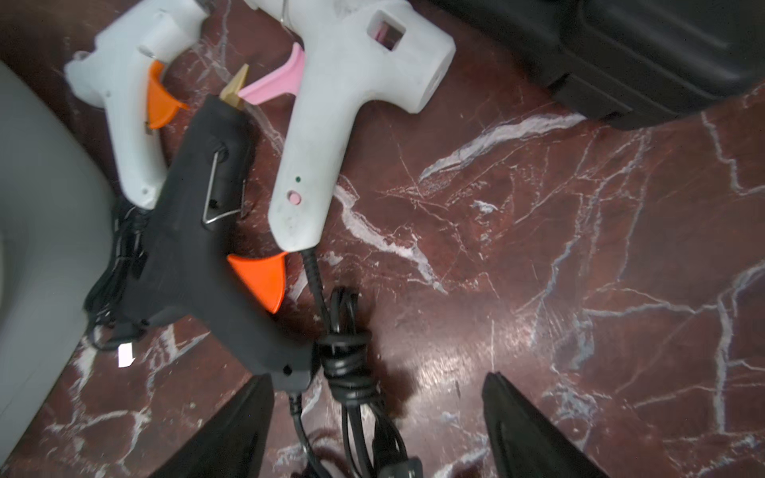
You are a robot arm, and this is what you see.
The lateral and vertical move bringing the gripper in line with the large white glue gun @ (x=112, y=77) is 17.0 cm left and 9.6 cm up.
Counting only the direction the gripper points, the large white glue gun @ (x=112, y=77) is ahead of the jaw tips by 13.2 cm.
